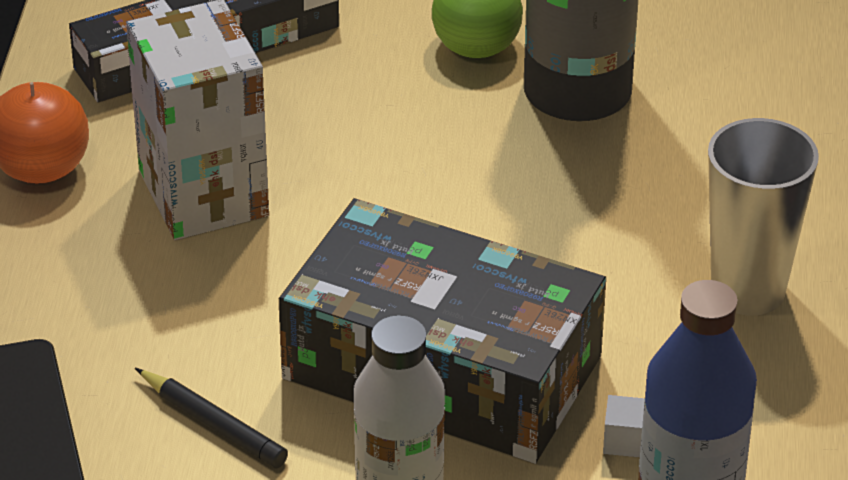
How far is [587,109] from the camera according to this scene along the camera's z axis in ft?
6.216

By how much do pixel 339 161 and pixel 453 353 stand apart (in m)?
0.277

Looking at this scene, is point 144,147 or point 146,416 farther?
point 144,147

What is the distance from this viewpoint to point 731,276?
1736 millimetres

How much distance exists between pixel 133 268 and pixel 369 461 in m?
0.286

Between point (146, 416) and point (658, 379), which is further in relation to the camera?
point (146, 416)

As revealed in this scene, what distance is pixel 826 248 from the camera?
71.03 inches

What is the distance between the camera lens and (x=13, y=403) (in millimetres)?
1683

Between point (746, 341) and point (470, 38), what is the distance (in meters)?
0.321

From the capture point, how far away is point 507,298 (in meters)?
1.666

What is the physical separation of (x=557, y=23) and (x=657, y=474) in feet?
1.359

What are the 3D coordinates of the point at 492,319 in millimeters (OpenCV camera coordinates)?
(41, 47, 1652)

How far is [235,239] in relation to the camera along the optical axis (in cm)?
180.9

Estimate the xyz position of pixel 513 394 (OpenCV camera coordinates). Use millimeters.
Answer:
(53, 91, 1628)

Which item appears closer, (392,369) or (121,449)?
(392,369)

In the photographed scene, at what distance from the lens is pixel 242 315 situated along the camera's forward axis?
1754mm

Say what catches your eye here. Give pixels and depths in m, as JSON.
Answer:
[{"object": "bottle", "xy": [699, 394], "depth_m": 1.497}, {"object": "block", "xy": [623, 426], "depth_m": 1.647}]

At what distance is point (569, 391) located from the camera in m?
1.680
